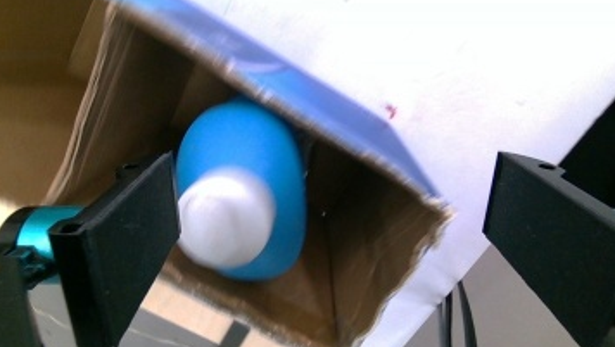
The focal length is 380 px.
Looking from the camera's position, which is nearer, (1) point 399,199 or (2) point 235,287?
(2) point 235,287

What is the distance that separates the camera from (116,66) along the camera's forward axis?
5.87 inches

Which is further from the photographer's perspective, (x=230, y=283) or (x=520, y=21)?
(x=520, y=21)

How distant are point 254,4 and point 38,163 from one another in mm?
182

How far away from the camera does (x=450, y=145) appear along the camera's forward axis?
315 millimetres

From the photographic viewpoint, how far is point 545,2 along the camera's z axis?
0.28 meters

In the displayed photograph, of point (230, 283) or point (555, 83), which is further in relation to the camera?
point (555, 83)

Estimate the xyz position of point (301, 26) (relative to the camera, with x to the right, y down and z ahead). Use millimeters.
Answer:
(-5, -113, 284)

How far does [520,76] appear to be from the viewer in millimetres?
295

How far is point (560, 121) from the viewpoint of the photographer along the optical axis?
30.7cm

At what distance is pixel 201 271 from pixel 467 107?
240mm

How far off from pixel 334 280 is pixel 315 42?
0.578 ft

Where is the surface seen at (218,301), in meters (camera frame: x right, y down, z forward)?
(-0.041, 0.058, 0.171)

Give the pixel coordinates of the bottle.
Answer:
(247,149)

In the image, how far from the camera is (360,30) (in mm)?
284

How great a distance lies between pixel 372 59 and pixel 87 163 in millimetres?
213

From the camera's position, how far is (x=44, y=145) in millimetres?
196

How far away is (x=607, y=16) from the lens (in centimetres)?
27.9
